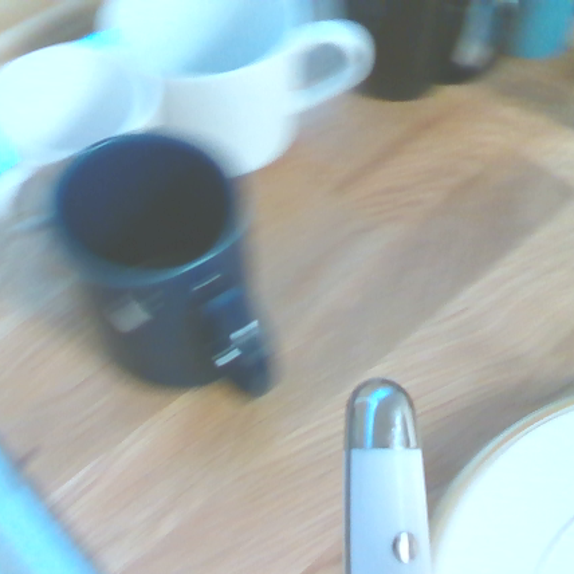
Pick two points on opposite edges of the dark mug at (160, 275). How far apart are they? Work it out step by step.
Physical span ≈ 12.6 cm
Edges: (135, 134), (180, 385)
Apparent span = √((180 - 135)² + (385 - 134)²) = 255 px
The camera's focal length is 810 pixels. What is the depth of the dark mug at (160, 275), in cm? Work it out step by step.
Depth = focal length × physical span / apparent span = 810 × 12.6 / 255 = 40.0 cm
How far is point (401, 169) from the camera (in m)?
0.495
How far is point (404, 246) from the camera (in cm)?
46.1
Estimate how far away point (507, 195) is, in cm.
47.7
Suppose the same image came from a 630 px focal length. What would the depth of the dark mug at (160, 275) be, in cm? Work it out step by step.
Depth = focal length × physical span / apparent span = 630 × 12.6 / 255 = 31.1 cm
